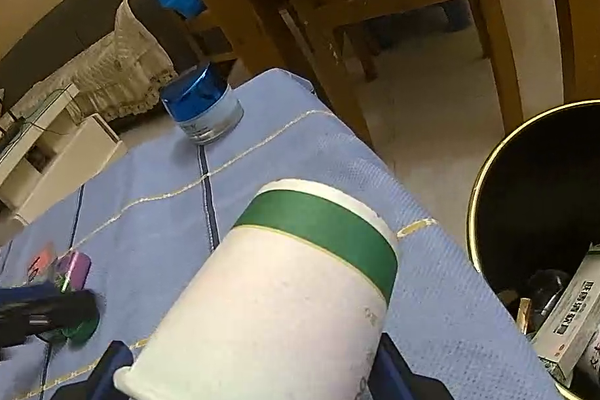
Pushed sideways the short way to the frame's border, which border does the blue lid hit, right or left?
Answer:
left
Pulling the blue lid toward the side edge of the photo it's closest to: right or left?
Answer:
left
